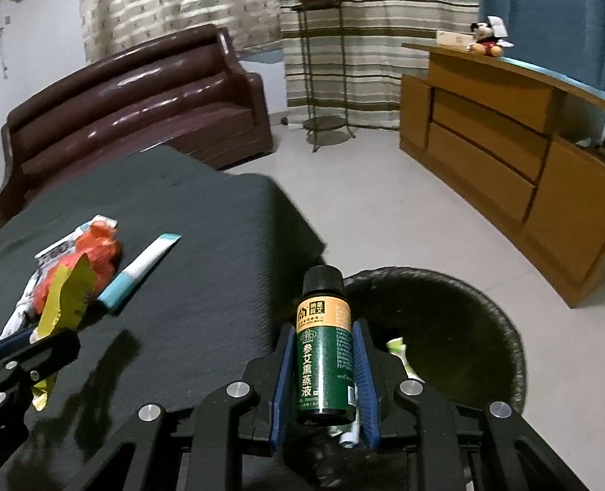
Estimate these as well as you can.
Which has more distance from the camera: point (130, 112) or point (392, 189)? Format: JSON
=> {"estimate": "point (130, 112)"}
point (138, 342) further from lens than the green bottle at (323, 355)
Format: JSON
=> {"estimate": true}
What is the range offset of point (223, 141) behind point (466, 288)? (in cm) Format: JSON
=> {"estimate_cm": 133.7}
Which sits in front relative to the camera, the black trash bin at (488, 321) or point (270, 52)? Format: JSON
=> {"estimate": "black trash bin at (488, 321)"}
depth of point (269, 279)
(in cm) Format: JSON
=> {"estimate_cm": 18.6}
